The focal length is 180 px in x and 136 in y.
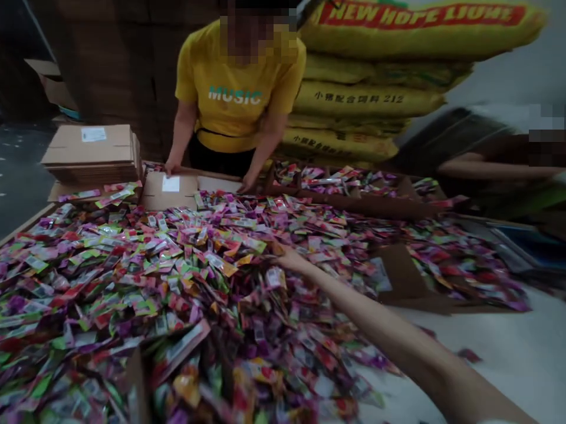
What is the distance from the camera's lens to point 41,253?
0.29 m

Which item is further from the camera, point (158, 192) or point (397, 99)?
point (397, 99)

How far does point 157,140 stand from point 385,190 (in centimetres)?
163.8

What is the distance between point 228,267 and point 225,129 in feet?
2.27

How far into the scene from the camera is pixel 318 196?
81.9 centimetres

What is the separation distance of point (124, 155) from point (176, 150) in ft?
1.02

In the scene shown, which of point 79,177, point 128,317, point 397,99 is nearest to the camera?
point 128,317

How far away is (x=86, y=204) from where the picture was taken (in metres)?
0.47

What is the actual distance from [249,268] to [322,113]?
133.1 cm

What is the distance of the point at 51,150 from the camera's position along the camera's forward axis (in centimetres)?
32.5

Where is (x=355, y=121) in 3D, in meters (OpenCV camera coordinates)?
(0.435, -0.783, 1.490)

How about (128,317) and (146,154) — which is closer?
(128,317)

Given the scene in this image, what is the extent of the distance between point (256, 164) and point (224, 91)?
1.118ft

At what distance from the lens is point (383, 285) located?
2.366ft

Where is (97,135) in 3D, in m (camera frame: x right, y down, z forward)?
(-0.581, -0.343, 0.431)

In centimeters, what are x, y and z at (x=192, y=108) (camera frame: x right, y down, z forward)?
(-32.1, -52.8, 63.0)

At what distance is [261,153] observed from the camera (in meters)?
0.76

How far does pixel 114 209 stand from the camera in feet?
1.61

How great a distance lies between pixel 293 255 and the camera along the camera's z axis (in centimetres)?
49.9

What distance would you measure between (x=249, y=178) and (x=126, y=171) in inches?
18.72

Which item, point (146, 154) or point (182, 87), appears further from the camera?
point (146, 154)

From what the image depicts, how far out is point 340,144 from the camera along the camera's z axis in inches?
62.72

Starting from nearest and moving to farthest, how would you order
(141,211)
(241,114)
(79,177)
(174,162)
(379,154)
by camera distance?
(79,177)
(141,211)
(241,114)
(174,162)
(379,154)
